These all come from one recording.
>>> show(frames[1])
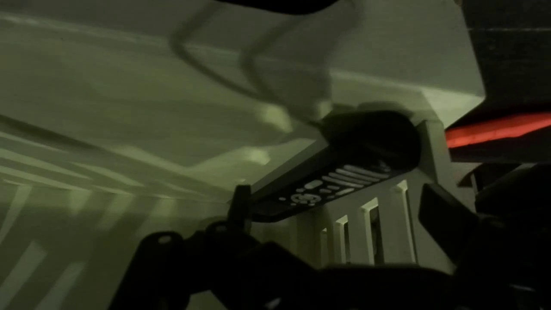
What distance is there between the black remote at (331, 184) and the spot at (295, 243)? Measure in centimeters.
16.1
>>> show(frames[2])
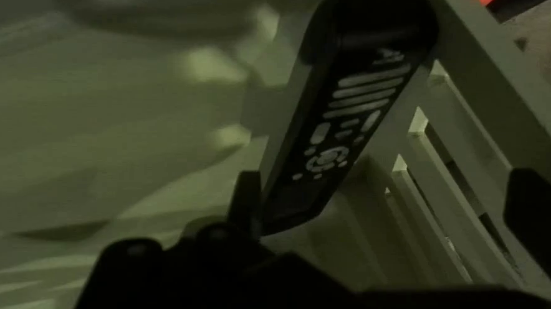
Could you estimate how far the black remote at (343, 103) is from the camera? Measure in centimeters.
20.1
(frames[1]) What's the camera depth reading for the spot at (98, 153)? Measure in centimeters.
25.6
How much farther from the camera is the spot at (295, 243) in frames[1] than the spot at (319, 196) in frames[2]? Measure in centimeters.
6.0
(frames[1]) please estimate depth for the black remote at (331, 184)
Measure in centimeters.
23.1
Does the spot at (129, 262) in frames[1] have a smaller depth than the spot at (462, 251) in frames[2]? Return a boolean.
False
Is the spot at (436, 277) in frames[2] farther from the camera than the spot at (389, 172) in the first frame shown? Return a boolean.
True
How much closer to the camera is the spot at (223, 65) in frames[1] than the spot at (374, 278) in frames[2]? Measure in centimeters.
18.4
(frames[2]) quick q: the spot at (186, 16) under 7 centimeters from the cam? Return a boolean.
False
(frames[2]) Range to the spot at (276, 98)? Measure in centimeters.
22.8
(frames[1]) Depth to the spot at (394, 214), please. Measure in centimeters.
22.6
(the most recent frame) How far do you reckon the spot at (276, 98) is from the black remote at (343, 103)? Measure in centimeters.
4.0
